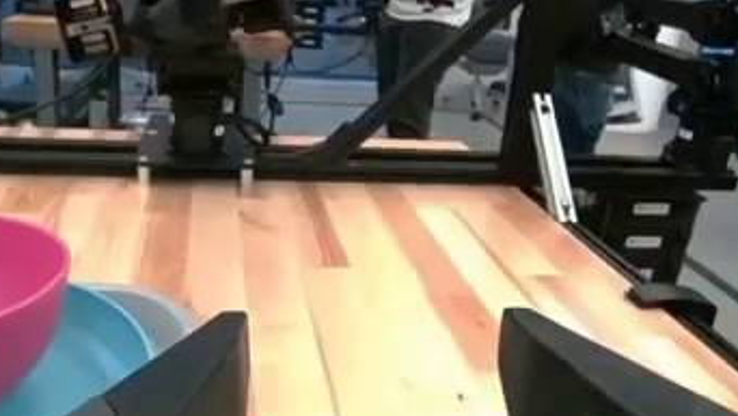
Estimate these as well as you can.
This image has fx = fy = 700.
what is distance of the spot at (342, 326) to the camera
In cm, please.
49.3 cm

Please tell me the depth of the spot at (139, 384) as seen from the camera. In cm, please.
7.6 cm

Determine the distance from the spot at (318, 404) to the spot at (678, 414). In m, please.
0.350 m

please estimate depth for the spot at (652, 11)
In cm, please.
90.7 cm

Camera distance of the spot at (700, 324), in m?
0.545 m

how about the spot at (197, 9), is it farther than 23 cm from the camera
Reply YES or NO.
YES

